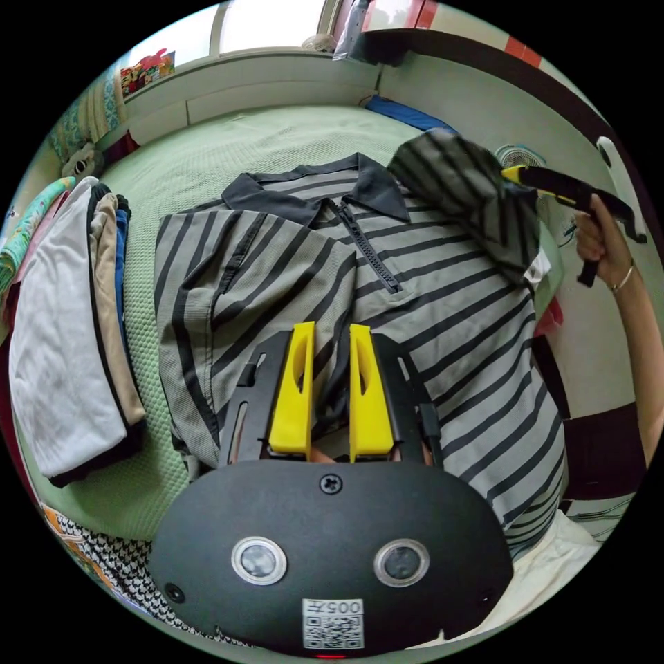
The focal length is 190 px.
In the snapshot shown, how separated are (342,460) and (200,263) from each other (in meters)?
0.22

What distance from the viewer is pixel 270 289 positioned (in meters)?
0.16

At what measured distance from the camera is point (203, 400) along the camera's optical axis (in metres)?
0.12

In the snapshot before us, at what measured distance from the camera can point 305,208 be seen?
202mm

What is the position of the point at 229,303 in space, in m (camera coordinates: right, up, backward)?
(-0.089, 0.028, -0.149)

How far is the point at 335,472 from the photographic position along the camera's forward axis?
0.05 m

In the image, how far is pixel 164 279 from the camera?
5.64 inches

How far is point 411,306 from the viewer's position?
0.576 ft

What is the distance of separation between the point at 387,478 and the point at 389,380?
0.150ft

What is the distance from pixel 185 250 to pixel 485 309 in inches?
13.64

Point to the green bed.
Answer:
(277, 145)

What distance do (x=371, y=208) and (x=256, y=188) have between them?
0.15 m

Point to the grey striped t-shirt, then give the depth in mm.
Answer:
[443, 332], 175 mm

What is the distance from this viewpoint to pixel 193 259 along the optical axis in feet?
0.52

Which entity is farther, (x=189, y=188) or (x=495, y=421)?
(x=189, y=188)

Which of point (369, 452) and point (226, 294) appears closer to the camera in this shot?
point (369, 452)

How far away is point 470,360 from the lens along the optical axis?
177 mm

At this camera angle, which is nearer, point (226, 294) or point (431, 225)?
point (226, 294)

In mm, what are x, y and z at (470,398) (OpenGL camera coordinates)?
(141, -64, -169)
